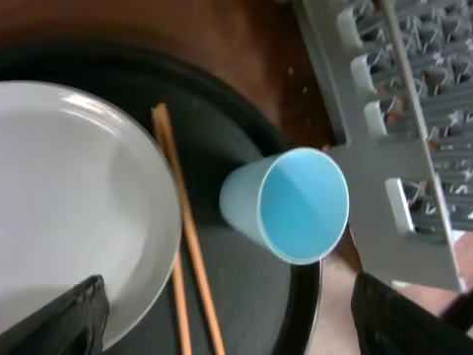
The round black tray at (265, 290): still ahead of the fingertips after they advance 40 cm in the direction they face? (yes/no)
no
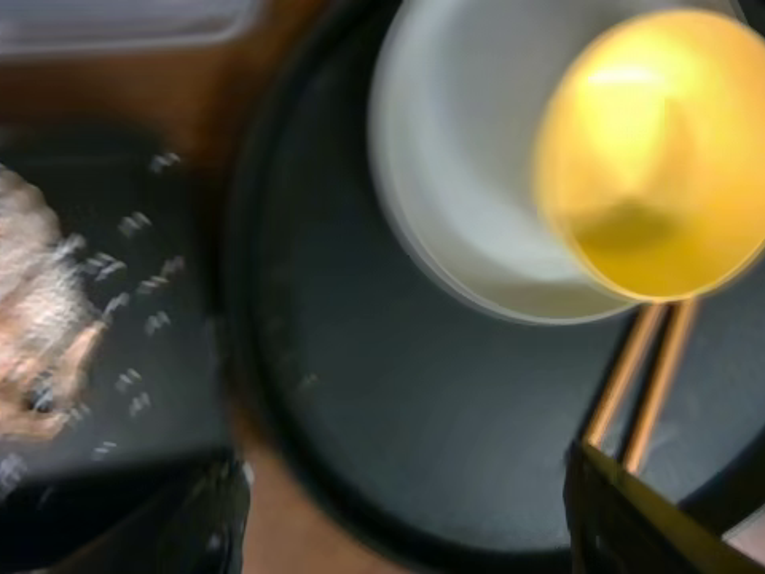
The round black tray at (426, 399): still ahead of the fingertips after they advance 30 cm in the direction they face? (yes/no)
no
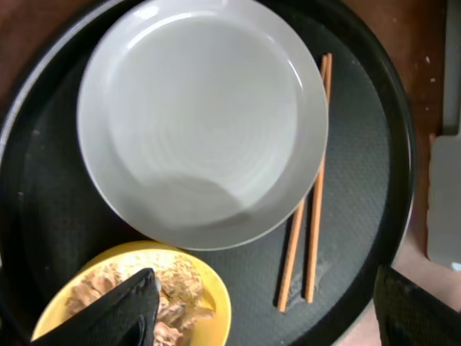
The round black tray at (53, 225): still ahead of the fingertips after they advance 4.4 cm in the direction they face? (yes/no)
yes
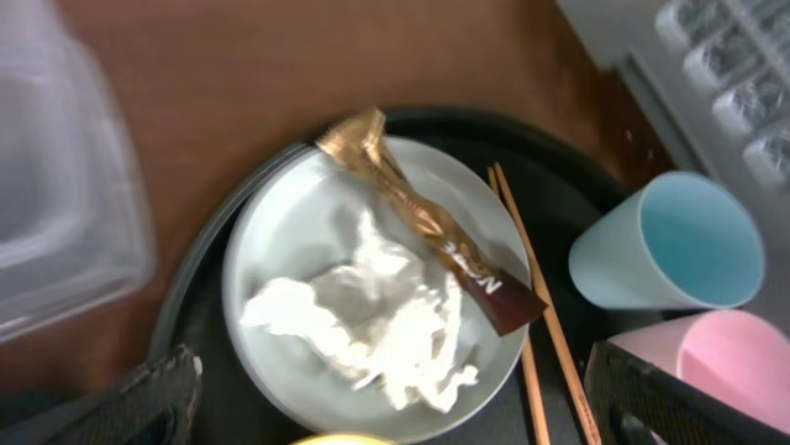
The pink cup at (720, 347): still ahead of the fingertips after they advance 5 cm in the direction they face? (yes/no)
yes
